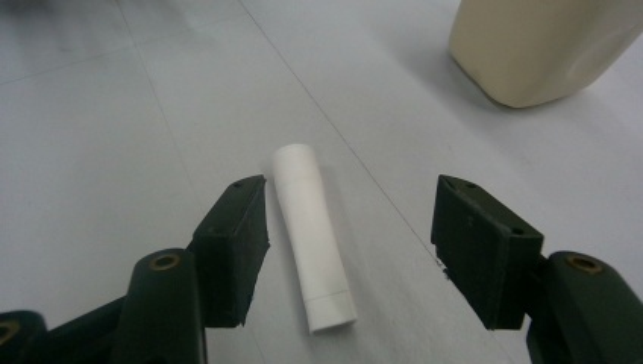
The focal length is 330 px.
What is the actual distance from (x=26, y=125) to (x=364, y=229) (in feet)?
0.719

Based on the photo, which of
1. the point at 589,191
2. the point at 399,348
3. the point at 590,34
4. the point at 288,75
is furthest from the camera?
the point at 288,75

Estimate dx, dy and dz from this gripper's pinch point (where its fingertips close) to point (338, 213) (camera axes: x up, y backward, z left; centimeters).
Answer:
(-1.0, -6.3, -0.1)

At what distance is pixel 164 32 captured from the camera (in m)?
0.257

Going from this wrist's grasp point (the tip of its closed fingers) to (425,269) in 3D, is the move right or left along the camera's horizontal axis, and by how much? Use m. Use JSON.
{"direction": "right", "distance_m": 0.042}

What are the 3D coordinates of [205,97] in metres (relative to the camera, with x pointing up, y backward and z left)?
(0.056, -0.220, 0.077)

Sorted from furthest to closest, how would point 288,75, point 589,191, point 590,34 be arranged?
point 288,75 > point 589,191 > point 590,34

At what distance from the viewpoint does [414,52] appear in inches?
9.73

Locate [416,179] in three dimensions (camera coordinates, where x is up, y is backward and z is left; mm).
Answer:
(1, -187, -54)

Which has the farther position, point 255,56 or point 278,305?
point 255,56

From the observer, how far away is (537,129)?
0.683 feet

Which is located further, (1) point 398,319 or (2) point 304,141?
(2) point 304,141

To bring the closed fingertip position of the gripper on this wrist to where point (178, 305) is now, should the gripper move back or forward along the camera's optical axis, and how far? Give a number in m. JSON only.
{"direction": "back", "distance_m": 0.056}

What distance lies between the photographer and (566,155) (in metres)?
0.197

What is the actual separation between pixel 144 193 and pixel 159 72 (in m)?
0.100

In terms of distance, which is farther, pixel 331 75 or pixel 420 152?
pixel 331 75

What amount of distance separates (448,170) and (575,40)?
8.9cm

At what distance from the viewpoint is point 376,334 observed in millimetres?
144

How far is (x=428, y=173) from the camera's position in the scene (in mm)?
189

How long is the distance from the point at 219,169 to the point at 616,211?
0.724ft

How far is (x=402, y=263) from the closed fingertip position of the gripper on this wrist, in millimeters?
67

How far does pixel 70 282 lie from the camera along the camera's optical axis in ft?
0.510

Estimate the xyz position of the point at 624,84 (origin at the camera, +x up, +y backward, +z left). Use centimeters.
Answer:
(6.9, -23.1, -21.3)

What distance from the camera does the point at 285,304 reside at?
0.494 ft

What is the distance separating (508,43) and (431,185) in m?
0.092

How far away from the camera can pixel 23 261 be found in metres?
0.161

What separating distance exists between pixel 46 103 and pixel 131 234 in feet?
0.405
